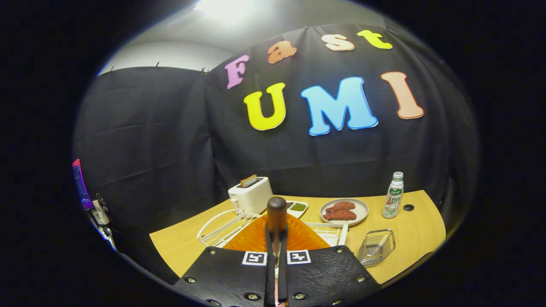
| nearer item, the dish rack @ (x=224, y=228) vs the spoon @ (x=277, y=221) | The spoon. |
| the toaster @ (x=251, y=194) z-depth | 567 millimeters. |
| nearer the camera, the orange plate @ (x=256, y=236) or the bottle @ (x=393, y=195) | The orange plate. |
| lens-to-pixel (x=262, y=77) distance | 790 millimeters. |
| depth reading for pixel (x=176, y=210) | 729 millimeters. |
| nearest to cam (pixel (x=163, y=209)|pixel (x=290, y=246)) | Pixel (x=290, y=246). |
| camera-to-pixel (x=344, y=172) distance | 646 millimeters. |
